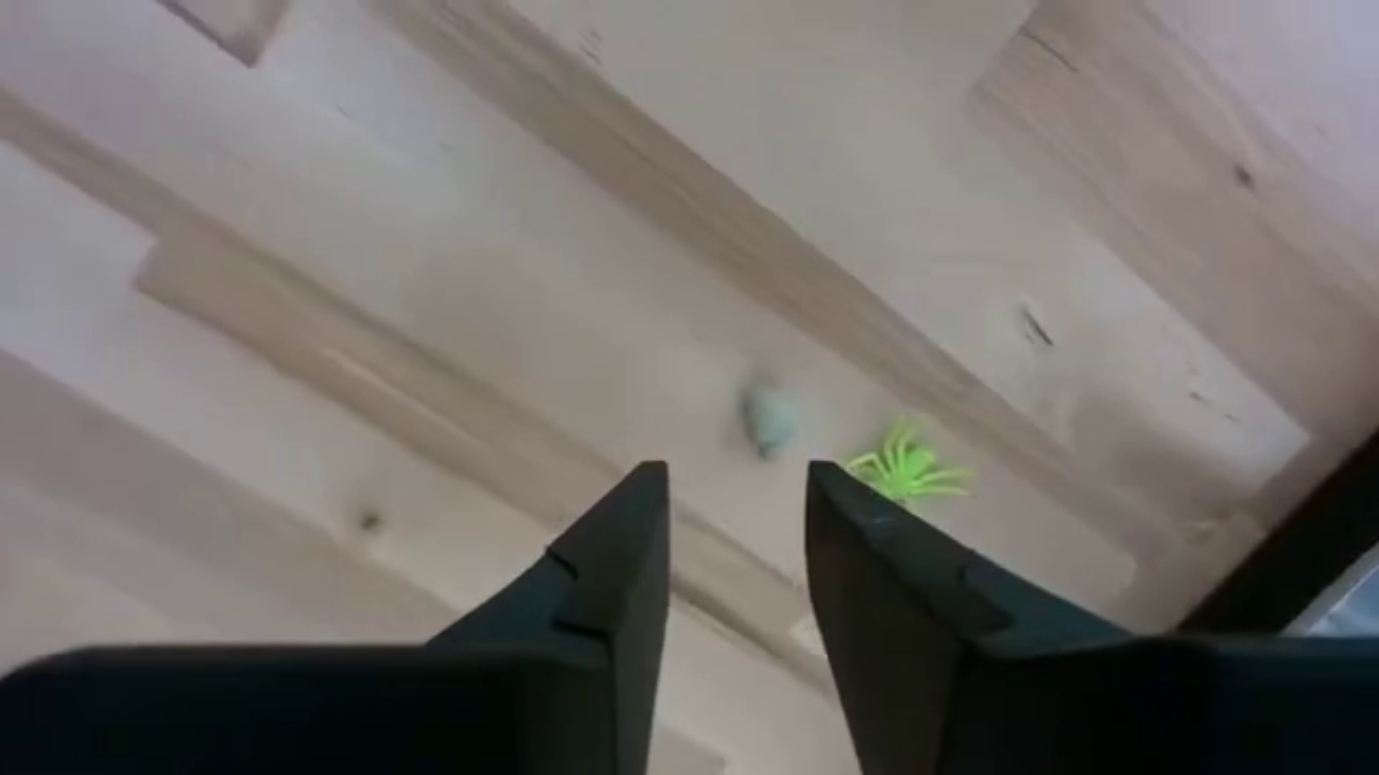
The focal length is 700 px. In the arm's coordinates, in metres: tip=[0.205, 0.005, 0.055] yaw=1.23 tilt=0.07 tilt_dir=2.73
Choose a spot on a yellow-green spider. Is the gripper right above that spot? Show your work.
Yellow-green spider: at (901, 472)
Where the gripper would land: (727, 381)
Gap right in the picture: about 0.046 m
Gap up in the picture: about -0.024 m
Picture right, in the arm's axes = (cos(yaw), sin(yaw)) = (cos(1.23), sin(1.23)) = (0.334, 0.942)
Picture up, in the arm's axes = (-sin(yaw), cos(yaw)) = (-0.942, 0.334)
Move = gap right * picture right + gap up * picture up = 0.046 * (0.334, 0.942) + (-0.024) * (-0.942, 0.334) = (0.038, 0.035) m
Target = tip + move = (0.205, 0.005) + (0.038, 0.035) = (0.243, 0.040) m
Distance to move = sqrt(0.038^2 + 0.035^2) = 0.052 m
Lined up (within 0.02 m)? 0.052 >= 0.02, so no
